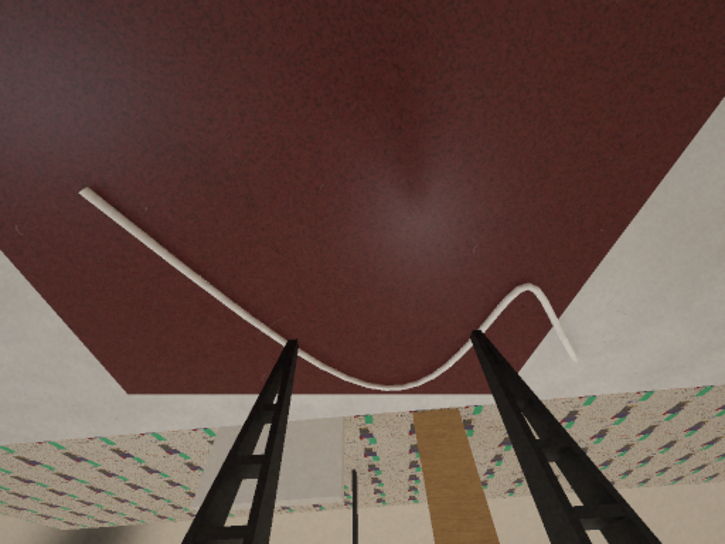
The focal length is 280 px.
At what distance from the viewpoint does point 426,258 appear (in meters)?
0.171

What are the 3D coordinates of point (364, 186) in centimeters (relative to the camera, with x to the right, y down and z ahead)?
(0.1, -4.4, 14.1)

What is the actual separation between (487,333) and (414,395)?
0.106 metres

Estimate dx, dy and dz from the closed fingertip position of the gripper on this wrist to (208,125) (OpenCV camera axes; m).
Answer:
(-0.077, -0.093, 0.003)

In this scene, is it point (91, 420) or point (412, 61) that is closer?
point (412, 61)

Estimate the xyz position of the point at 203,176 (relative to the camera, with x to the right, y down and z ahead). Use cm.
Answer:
(-7.8, -4.7, 13.5)

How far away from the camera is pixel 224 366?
23.3 centimetres

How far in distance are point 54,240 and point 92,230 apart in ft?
0.081

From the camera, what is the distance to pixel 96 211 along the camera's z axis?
0.144 meters

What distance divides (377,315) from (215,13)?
0.566ft

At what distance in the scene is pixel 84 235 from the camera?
0.153 metres

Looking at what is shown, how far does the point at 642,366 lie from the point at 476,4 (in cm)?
32.7

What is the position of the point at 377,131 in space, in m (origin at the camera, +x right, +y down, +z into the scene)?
(0.007, -0.064, 0.126)

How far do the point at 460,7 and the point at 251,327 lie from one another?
20.9 cm

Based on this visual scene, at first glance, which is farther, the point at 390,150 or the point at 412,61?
the point at 390,150

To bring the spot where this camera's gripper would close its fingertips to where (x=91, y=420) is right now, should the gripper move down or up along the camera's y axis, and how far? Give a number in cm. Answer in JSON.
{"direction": "down", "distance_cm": 12.3}

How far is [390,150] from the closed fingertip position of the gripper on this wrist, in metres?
0.086

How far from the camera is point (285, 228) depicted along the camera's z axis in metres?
0.155

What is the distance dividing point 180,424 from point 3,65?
312mm

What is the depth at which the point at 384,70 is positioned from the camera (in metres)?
0.112

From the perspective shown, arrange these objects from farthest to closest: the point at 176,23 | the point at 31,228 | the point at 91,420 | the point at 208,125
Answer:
1. the point at 91,420
2. the point at 31,228
3. the point at 208,125
4. the point at 176,23

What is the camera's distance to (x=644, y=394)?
195.8 cm

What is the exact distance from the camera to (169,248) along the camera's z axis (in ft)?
0.525

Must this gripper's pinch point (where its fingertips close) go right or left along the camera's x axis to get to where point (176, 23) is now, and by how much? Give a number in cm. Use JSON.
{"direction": "left", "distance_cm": 7.7}

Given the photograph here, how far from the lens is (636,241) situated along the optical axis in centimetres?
17.0

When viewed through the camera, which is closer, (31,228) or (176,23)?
(176,23)

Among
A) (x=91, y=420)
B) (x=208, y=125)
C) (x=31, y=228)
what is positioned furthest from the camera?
(x=91, y=420)
